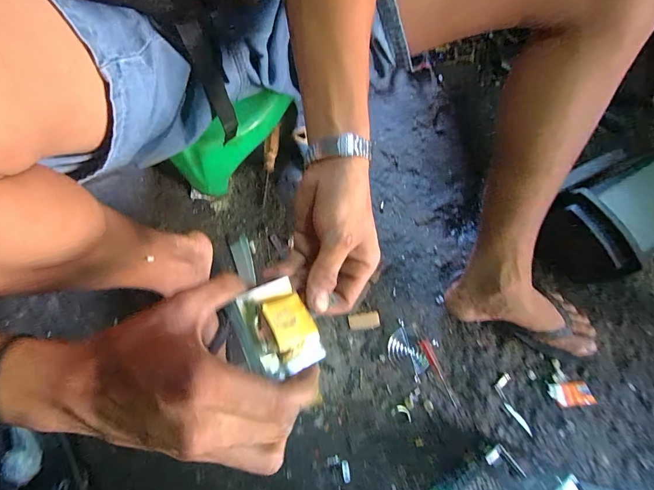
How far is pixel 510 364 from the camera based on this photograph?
2.031 feet

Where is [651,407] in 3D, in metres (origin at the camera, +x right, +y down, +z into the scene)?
(0.538, 0.272, 0.615)

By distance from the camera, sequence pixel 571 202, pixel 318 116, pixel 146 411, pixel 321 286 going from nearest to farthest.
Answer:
pixel 146 411
pixel 321 286
pixel 318 116
pixel 571 202

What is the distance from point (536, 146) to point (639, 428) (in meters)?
0.52

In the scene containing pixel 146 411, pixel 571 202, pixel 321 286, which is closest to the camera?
pixel 146 411

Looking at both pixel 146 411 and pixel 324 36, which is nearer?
pixel 146 411

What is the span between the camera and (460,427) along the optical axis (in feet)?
1.90

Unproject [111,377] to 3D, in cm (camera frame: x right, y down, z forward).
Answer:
(-12.1, 7.5, 18.3)

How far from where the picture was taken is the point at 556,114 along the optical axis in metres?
0.43

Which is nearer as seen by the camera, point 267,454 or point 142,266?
point 267,454

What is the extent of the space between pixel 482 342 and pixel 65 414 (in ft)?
1.98

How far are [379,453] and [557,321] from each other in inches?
13.63

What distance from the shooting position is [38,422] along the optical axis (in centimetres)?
18.3

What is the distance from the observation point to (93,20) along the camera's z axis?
269 mm

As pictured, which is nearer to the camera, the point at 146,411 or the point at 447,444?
the point at 146,411

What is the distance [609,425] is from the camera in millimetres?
608

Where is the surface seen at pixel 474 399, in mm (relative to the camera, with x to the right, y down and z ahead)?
(245, 260, 594)

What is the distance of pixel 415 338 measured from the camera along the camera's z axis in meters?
0.60

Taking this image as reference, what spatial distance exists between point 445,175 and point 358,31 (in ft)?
1.41

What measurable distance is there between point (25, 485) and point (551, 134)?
33.64 inches

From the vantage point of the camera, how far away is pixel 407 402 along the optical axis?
58.4 cm

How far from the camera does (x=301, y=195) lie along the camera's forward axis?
12.69 inches

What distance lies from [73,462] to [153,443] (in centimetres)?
48.5
